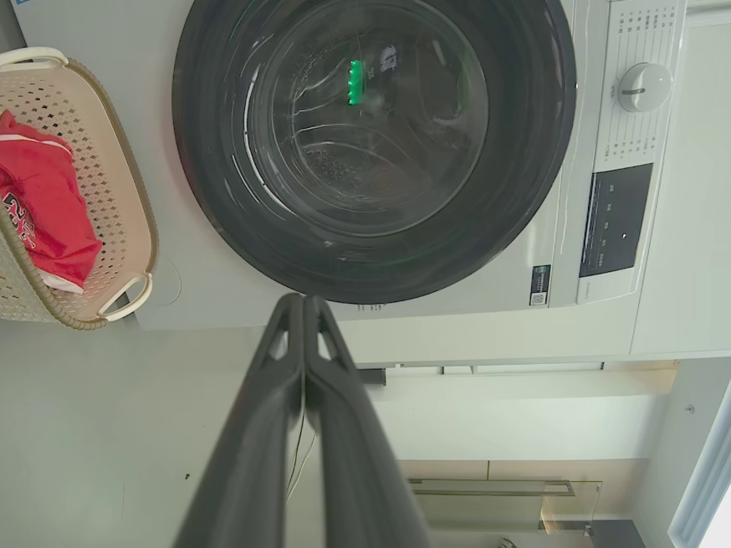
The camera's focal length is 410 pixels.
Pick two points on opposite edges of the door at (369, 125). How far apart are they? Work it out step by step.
Real size: about 43.4 cm
Opposite edges: (174, 125), (571, 125)
Apparent size = 571 - 174 = 397 px
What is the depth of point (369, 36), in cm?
44.8
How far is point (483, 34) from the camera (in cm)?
41.6
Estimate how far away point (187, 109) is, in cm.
44.9
